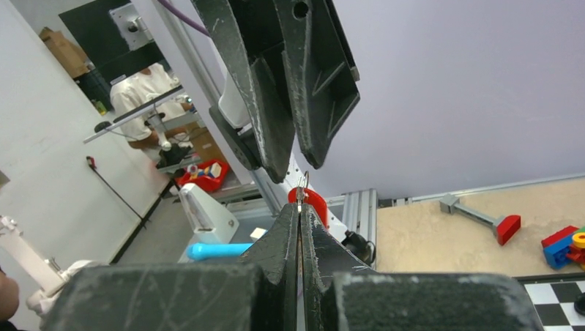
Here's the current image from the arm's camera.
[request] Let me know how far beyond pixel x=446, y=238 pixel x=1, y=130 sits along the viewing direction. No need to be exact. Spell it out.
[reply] One hundred thirty-six centimetres
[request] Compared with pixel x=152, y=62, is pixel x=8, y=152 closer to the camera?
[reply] No
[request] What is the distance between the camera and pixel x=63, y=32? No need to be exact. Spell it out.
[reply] Two hundred fifty-nine centimetres
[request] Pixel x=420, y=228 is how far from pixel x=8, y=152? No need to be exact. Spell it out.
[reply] Two hundred forty-seven centimetres
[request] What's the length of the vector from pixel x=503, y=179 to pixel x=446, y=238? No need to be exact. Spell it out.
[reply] Twenty-four centimetres
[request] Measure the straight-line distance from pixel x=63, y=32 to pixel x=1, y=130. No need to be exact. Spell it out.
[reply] One hundred one centimetres
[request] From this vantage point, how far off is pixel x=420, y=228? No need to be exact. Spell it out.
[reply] Seventy-two centimetres
